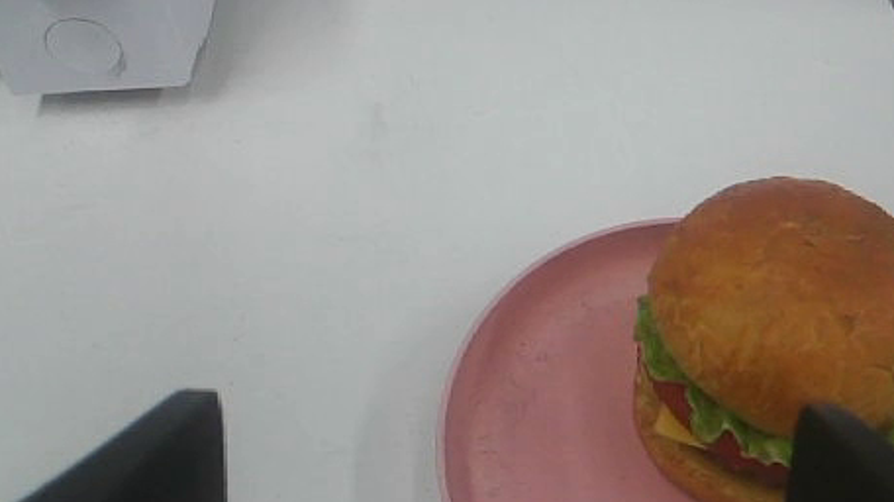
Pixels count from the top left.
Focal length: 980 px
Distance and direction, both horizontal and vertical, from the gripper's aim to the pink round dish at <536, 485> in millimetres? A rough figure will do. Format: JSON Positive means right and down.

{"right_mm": 12, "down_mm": 153}

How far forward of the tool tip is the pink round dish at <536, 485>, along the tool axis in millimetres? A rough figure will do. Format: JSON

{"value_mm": 203}

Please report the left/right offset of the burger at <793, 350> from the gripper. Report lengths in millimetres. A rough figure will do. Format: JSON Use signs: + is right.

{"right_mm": 90}

